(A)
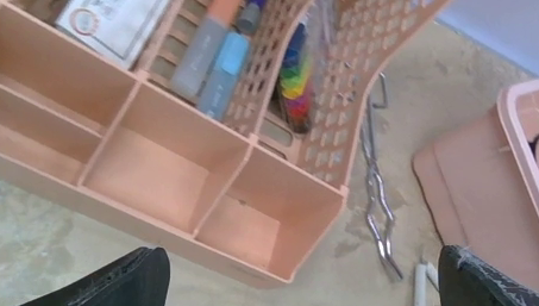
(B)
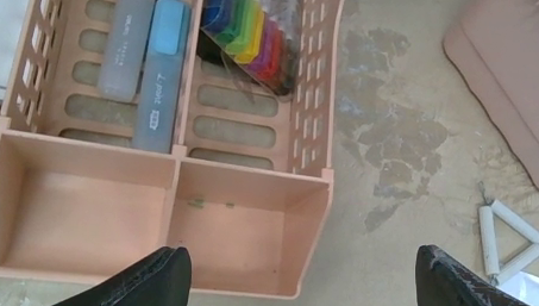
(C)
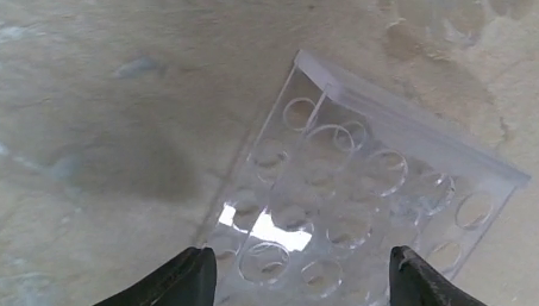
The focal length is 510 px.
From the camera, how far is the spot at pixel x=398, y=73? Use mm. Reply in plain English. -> 167 millimetres from the camera.
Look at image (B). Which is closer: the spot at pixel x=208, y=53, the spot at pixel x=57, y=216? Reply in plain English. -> Closer: the spot at pixel x=57, y=216
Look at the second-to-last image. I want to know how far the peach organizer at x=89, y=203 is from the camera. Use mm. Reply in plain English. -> Its depth is about 305 millimetres.
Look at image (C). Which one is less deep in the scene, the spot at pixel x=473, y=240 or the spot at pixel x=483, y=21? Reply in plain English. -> The spot at pixel x=483, y=21 sits closer.
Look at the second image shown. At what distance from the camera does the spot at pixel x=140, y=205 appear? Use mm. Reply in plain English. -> It's about 311 millimetres away.
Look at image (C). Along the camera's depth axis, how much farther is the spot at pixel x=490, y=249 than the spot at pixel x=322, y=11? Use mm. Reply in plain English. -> It's 57 millimetres deeper.
